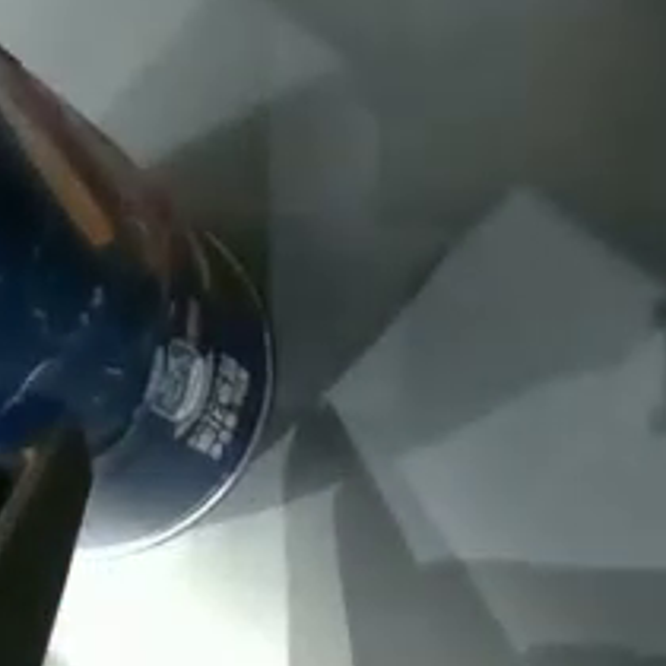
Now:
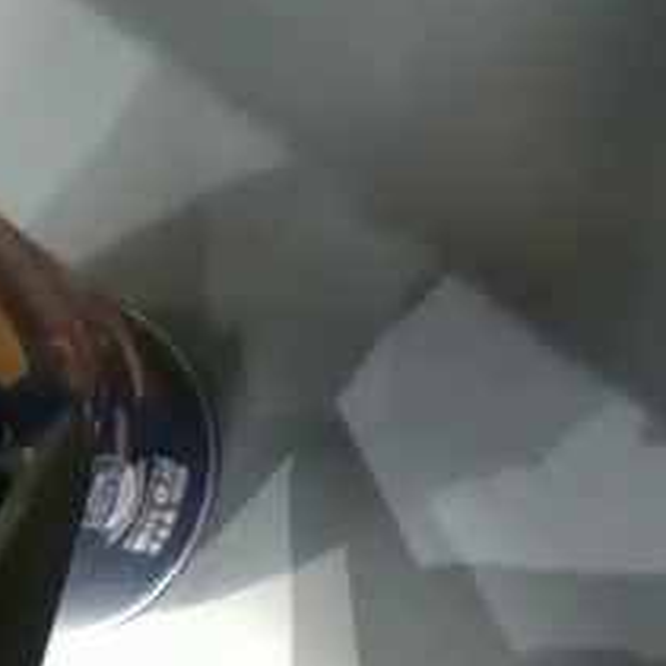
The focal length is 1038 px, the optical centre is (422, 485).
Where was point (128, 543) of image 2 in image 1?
[192, 441]
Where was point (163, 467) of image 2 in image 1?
[228, 366]
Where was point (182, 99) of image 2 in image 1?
[240, 12]
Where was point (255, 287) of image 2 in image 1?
[314, 199]
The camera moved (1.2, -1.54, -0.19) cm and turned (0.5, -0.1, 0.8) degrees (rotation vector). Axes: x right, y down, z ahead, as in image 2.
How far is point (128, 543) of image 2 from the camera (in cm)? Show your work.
Match in image 1: (192, 441)
Lens distortion: small
With the camera's turn undone = (192, 441) rotated by (-0.5, 0.1, -0.8) degrees = (193, 453)
Shift in y = 453 - 543 = -90 px
Pixels from centre = 453 - 485 = -32 px
Depth = (focal length * move down - pixels from centre * move ahead) / shift = (1038 * (-1.54) - (-32) * (-0.19)) / (-90) = (-1598.52 - 6.08) / (-90) = -1604.6 / (-90) = 17.8 cm
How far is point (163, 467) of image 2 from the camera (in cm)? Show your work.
Match in image 1: (228, 366)
Lens distortion: small
With the camera's turn undone = (228, 366) rotated by (-0.5, 0.1, -0.8) degrees = (228, 378)
Shift in y = 378 - 467 = -89 px
Pixels from centre = 378 - 485 = -107 px
Depth = (focal length * move down - pixels from centre * move ahead) / shift = (1038 * (-1.54) - (-107) * (-0.19)) / (-89) = (-1598.52 - 20.33) / (-89) = -1618.85 / (-89) = 18.2 cm
